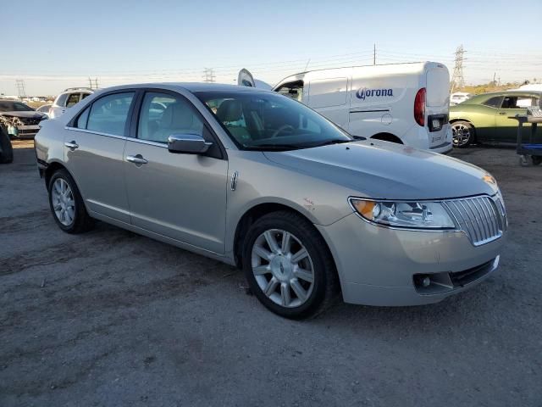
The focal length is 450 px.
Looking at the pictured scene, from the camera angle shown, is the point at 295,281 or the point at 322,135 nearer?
the point at 295,281

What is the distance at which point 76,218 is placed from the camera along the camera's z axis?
15.6 ft

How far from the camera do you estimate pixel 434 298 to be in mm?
2707

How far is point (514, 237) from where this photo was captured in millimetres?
4711

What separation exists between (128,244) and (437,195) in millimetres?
3174

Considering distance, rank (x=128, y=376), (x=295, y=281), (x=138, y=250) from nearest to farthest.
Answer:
(x=128, y=376) < (x=295, y=281) < (x=138, y=250)

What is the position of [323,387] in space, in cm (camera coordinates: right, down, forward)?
(27, 97, 237)

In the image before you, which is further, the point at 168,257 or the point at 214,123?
the point at 168,257

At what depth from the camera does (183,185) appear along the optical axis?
11.5ft

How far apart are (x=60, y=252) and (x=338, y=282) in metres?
2.94

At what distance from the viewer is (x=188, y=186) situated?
348 cm

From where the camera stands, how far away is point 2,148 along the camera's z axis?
10375mm

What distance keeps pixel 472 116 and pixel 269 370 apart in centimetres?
1135

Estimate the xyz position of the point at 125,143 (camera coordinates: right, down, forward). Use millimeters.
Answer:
(-1294, -532, 4008)

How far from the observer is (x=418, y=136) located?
7074 mm

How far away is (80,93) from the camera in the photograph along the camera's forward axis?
13.9m

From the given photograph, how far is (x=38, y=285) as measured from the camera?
3656 mm

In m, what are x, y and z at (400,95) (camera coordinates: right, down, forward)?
(2.06, -1.72, 7.19)

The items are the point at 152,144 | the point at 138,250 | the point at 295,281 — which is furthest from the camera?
the point at 138,250

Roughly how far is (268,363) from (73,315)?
4.88 feet

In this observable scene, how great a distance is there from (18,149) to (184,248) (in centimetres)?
1226

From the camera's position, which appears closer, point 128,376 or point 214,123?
point 128,376

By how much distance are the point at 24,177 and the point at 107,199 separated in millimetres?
5465
